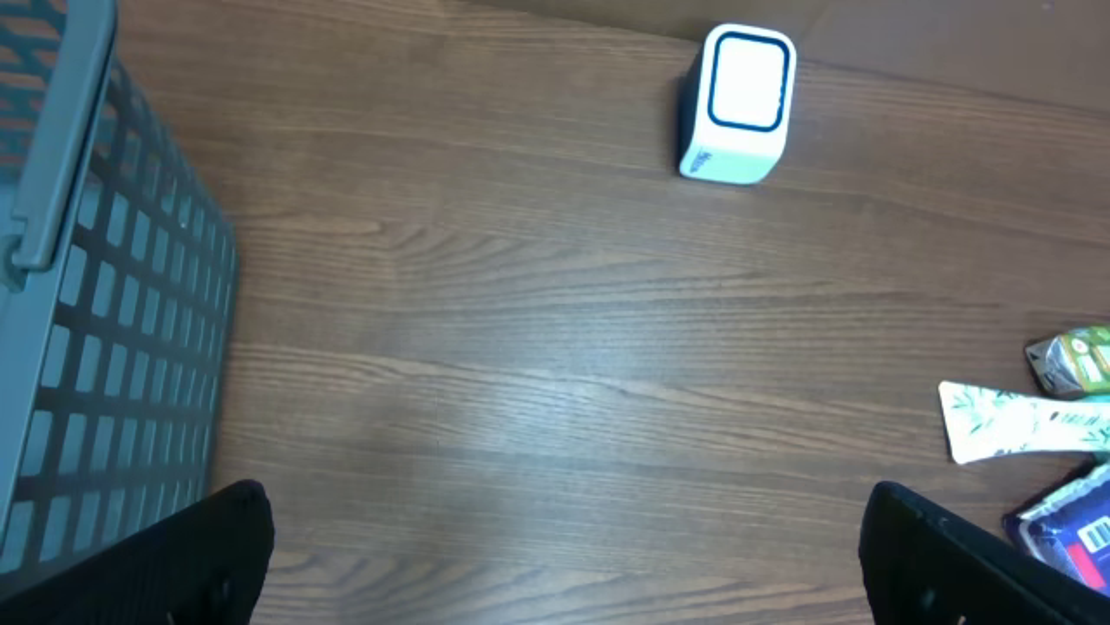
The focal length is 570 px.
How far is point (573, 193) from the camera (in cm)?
54.8
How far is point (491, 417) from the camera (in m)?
0.490
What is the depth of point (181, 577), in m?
0.075
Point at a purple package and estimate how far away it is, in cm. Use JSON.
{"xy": [1062, 528], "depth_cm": 48.1}
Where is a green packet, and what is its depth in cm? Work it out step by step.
Position in the image: (1069, 356)
Endpoints: (1066, 334), (1076, 397)
Apparent span = sqrt((1076 - 1066)**2 + (397 - 334)**2) = 64 px
Real span ~ 6.1 cm
Depth = focal length * real span / apparent span = 570 * 6.1 / 64 = 54.3 cm
